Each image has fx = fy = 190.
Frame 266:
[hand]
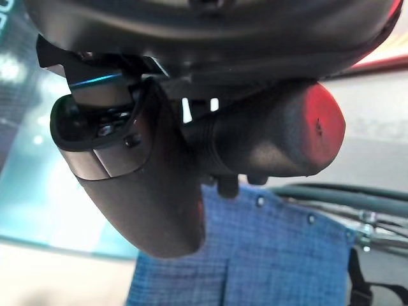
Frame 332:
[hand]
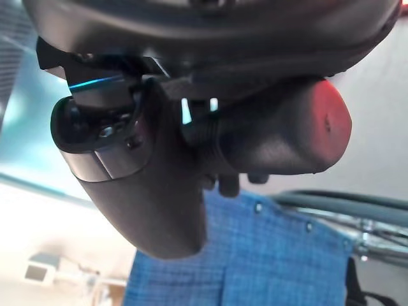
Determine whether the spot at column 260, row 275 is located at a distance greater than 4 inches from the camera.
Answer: Yes
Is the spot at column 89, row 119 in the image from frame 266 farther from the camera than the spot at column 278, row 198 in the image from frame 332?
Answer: No
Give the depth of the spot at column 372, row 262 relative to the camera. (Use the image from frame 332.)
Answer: 15.1 inches
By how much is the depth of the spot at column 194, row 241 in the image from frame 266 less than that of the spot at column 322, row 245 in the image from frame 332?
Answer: 7.3 inches
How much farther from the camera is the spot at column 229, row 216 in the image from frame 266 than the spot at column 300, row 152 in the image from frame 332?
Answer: 5.1 inches
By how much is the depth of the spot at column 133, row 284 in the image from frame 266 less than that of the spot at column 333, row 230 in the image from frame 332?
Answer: 5.8 inches
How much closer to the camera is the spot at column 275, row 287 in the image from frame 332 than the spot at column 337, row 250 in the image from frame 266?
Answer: 2.5 inches
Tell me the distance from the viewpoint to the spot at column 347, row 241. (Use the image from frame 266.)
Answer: 11.2 inches
